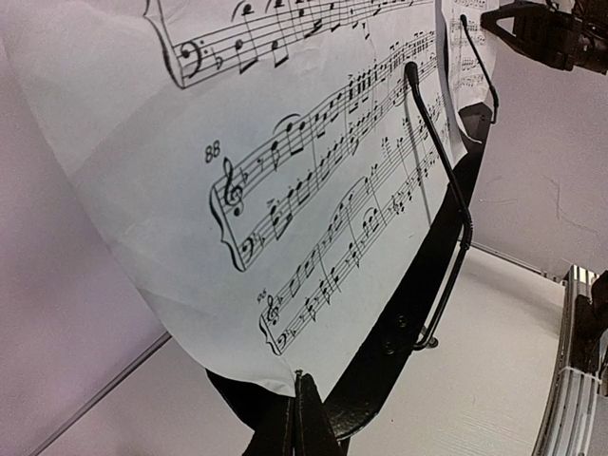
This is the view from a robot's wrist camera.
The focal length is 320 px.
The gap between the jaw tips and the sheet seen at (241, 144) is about 7.6cm.
